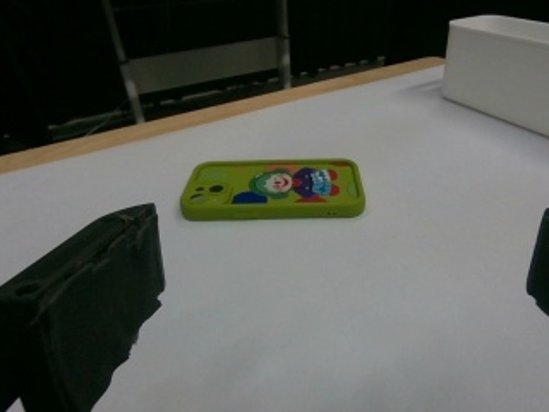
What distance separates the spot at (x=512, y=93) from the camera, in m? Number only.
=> 0.399
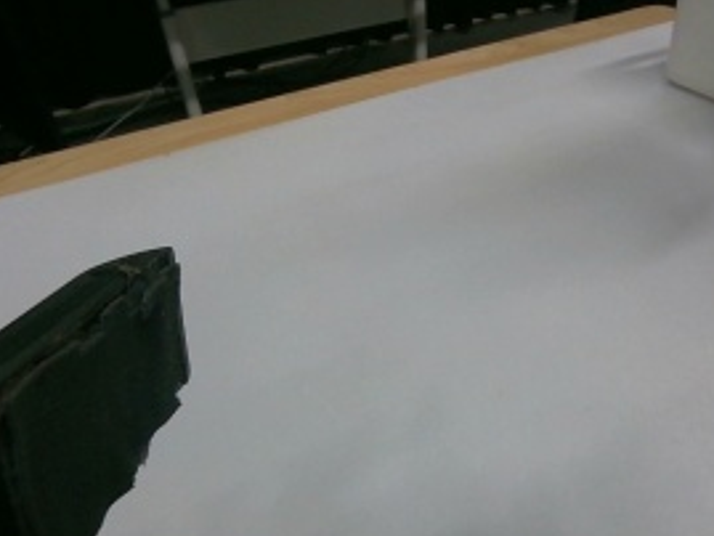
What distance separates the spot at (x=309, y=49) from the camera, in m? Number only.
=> 2.223
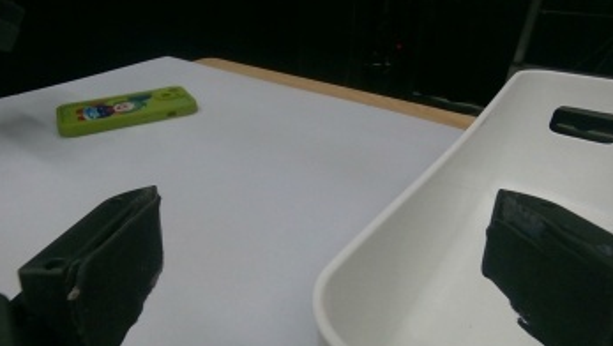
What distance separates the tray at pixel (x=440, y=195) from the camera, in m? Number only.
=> 0.176
